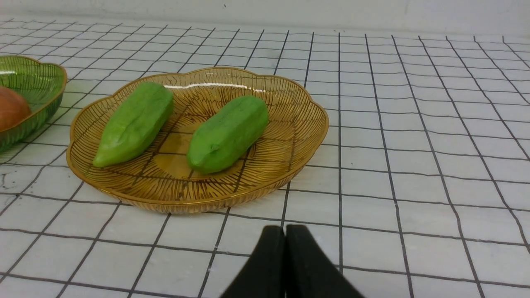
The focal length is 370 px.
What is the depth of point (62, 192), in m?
0.347
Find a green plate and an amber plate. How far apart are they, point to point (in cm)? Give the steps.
Green plate: at (35, 79), depth ≈ 49.1 cm
Amber plate: at (153, 182), depth ≈ 35.6 cm
Gap in the image plane ≈ 23.2 cm
Depth gap = 49.1 - 35.6 = 13.5 cm
Straight-line distance = sqrt(gap in the image plane^2 + depth gap^2) = sqrt(23.2^2 + 13.5^2) = 26.8 cm
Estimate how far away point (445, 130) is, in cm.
43.6
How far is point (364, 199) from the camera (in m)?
0.338
